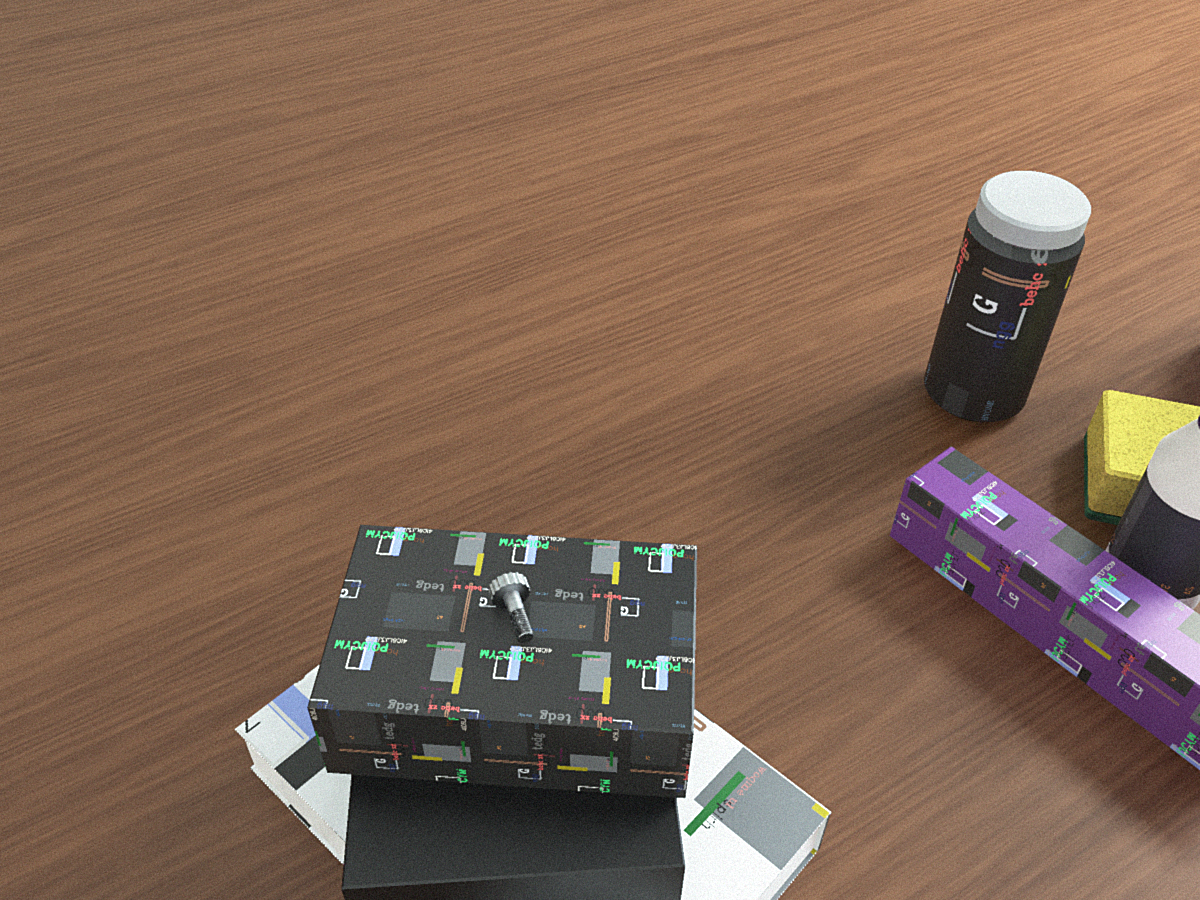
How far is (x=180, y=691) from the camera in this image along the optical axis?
54.7 centimetres

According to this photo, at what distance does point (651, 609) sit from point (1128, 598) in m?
0.253

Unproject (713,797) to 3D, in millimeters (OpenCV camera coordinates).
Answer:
(47, 143, 475)

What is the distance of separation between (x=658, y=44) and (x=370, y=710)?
30.85 inches

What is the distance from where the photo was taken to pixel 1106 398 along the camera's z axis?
0.644 m

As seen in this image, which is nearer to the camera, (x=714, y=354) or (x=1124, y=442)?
(x=1124, y=442)

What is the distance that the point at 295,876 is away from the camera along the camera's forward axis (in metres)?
0.484

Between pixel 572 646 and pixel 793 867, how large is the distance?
0.156 m

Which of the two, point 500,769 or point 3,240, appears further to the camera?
point 3,240

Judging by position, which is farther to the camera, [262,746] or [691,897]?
[262,746]

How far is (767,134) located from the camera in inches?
36.00

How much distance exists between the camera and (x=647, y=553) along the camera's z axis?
43.9 centimetres

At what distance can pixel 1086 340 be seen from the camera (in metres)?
0.738

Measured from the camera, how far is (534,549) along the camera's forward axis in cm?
44.0

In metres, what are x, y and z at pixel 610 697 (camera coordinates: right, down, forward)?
(0.004, 0.084, 0.394)

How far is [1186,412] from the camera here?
63.5 centimetres

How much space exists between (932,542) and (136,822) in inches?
15.73

